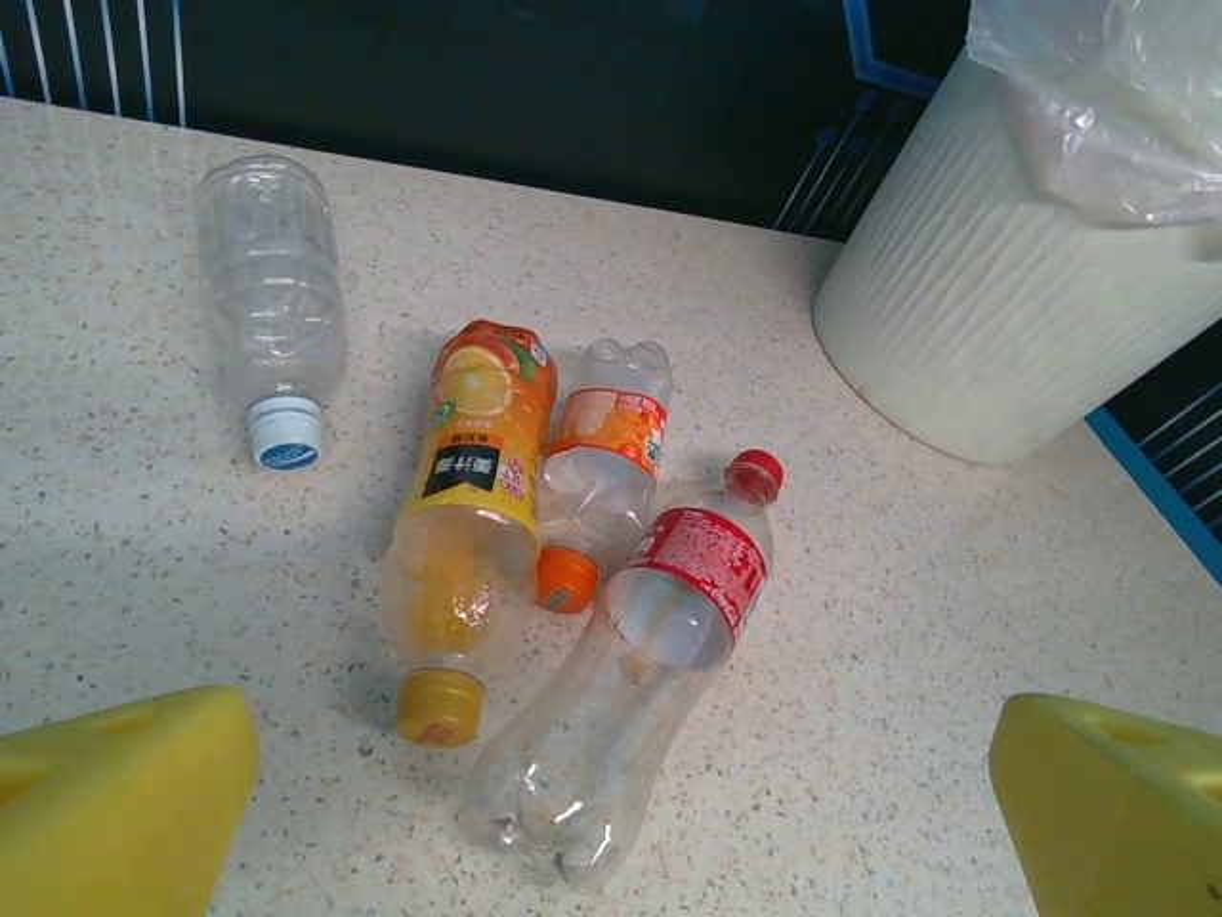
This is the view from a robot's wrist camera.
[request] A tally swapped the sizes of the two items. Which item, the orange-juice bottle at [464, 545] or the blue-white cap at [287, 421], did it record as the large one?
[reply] The blue-white cap.
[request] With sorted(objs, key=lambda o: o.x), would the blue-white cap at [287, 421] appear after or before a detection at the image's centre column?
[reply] Before.
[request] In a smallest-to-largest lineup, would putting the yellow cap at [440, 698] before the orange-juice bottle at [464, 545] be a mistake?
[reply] No.
